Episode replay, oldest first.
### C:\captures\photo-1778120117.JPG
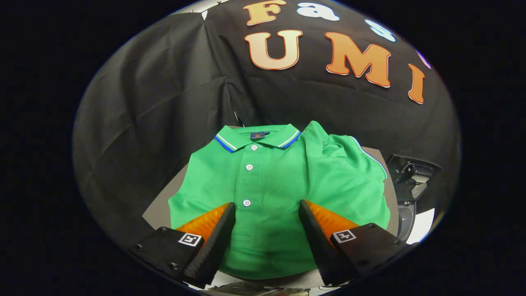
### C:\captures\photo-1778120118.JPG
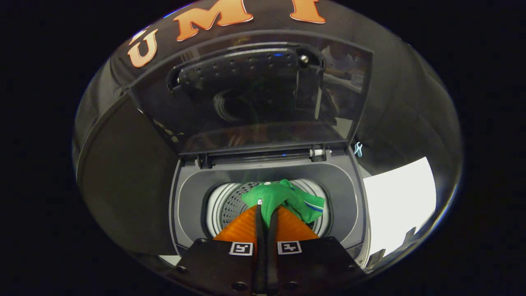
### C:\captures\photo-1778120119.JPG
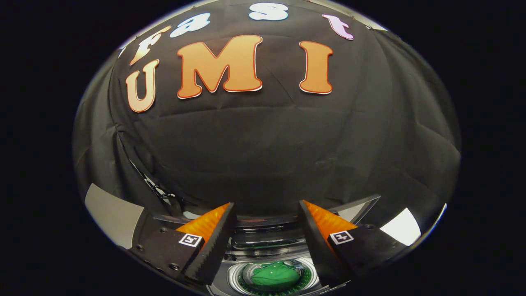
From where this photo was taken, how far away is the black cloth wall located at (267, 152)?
The depth at the black cloth wall located at (267, 152) is 66 cm.

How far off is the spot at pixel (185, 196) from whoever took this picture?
The spot at pixel (185, 196) lies at roughly 85 cm from the camera.

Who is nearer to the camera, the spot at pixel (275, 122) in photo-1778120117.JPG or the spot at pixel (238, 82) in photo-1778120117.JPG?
Of the spot at pixel (275, 122) in photo-1778120117.JPG and the spot at pixel (238, 82) in photo-1778120117.JPG, the one in front from the camera's view is the spot at pixel (238, 82) in photo-1778120117.JPG.

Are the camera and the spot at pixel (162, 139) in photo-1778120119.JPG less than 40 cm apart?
nope

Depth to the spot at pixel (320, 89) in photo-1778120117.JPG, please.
The spot at pixel (320, 89) in photo-1778120117.JPG lies at roughly 59 cm from the camera.

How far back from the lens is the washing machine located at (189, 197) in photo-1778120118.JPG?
The washing machine located at (189, 197) in photo-1778120118.JPG lies at roughly 23 cm from the camera.

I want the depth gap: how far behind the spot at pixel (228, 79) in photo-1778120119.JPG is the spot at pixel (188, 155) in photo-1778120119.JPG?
Depth-wise, the spot at pixel (188, 155) in photo-1778120119.JPG exceeds the spot at pixel (228, 79) in photo-1778120119.JPG by 17 cm.

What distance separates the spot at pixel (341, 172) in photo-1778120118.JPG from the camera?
Measured from the camera, the spot at pixel (341, 172) in photo-1778120118.JPG is 23 cm away.

